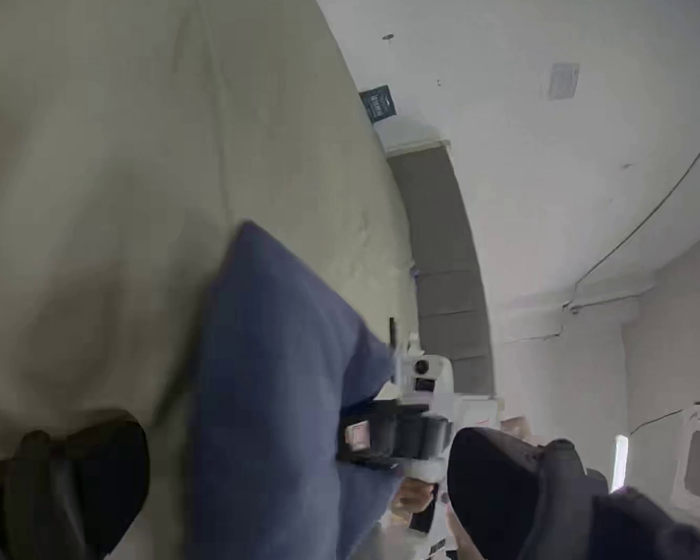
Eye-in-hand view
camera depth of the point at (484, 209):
2050 millimeters
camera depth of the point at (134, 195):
87 millimeters
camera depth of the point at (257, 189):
177 millimeters
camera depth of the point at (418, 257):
1166 millimeters
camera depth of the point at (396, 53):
942 millimeters
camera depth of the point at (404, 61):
978 millimeters
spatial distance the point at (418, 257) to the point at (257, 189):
1043 millimeters
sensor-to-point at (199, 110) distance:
124 millimeters
